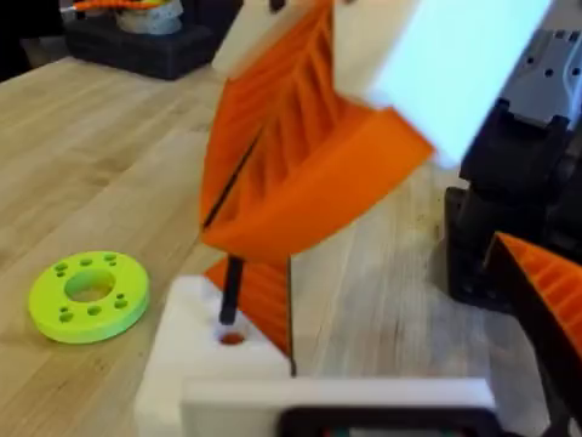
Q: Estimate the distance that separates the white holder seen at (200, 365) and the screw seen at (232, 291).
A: 2.0 cm
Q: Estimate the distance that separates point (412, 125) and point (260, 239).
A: 5.2 cm
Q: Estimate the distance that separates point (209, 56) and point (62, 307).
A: 66.5 cm
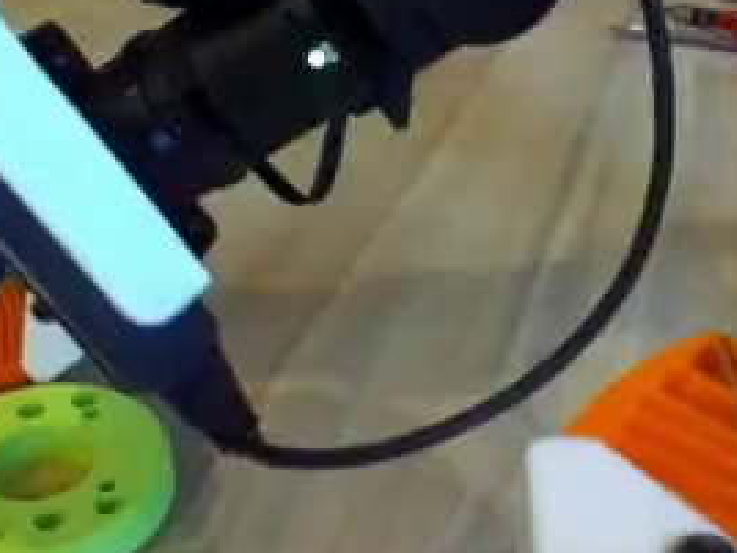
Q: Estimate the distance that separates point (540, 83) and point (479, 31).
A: 40.3 cm
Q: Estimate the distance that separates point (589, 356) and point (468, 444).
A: 8.5 cm
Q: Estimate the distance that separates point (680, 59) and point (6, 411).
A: 56.6 cm
